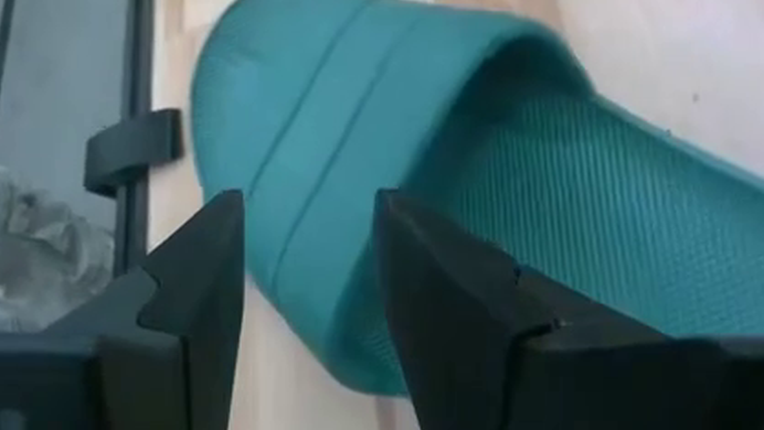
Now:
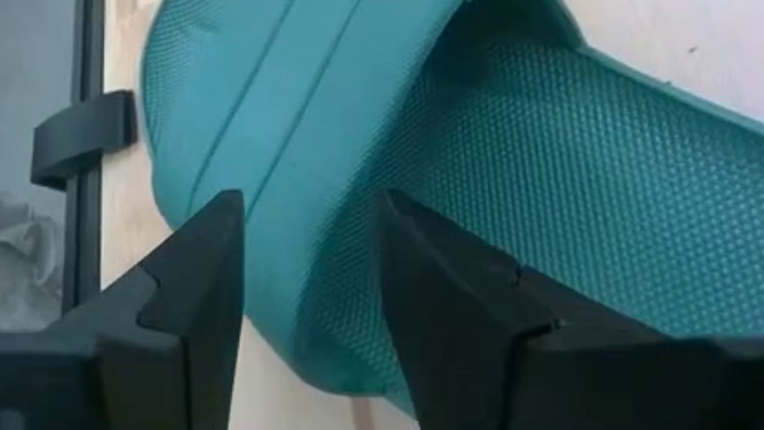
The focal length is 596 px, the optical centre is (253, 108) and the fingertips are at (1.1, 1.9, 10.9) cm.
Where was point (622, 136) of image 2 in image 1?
[625, 176]
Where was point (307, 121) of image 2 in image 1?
[346, 153]
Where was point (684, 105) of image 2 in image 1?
[681, 154]
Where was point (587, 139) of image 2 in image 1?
[595, 178]
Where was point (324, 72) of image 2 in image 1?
[361, 112]
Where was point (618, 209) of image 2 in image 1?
[620, 240]
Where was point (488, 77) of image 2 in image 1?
[511, 118]
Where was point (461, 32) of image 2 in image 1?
[485, 81]
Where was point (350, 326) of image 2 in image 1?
[376, 335]
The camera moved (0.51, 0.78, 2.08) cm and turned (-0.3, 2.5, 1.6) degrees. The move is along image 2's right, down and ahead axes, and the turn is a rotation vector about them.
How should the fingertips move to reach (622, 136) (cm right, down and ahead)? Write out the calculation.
In image 1: (625, 176)
Lens distortion: small
Without the rotation = (625, 176) rotated by (0.3, -2.5, -1.6) degrees = (591, 161)
Parallax in x = 591 − 622 = -31 px
Pixels from centre = 591 − 253 = 338 px
Depth = (focal length × move right − pixels from centre × move ahead) / parallax = (596 × 0.51 − 338 × 2.08) / (-31) = (303.96 − 703.04) / (-31) = -399.08 / (-31) = 12.9 cm
Right of the camera = (x − centre x) × depth / focal length = (622 − 253) × 12.9 / 596 = 8.0 cm
Down from the camera = (y − centre y) × depth / focal length = (136 − 108) × 12.9 / 596 = 0.6 cm
Offset = (right, down, depth) − fingertips = (8.0, 0.6, 12.9) − (1.1, 1.9, 10.9) = (6.9, -1.3, 2.0) cm
Between the fingers? no
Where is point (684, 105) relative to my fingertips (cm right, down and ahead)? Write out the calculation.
In image 1: (681, 154)
Lens distortion: small
Without the rotation = (681, 154) rotated by (0.3, -2.5, -1.6) degrees = (644, 138)
Parallax in x = 644 − 684 = -40 px
Pixels from centre = 644 − 253 = 391 px
Depth = (focal length × move right − pixels from centre × move ahead) / parallax = (596 × 0.51 − 391 × 2.08) / (-40) = (303.96 − 813.28) / (-40) = -509.32 / (-40) = 12.7 cm
Right of the camera = (x − centre x) × depth / focal length = (684 − 253) × 12.7 / 596 = 9.2 cm
Down from the camera = (y − centre y) × depth / focal length = (105 − 108) × 12.7 / 596 = -0.1 cm
Offset = (right, down, depth) − fingertips = (9.2, -0.1, 12.7) − (1.1, 1.9, 10.9) = (8.1, -2.0, 1.8) cm
Between the fingers? no
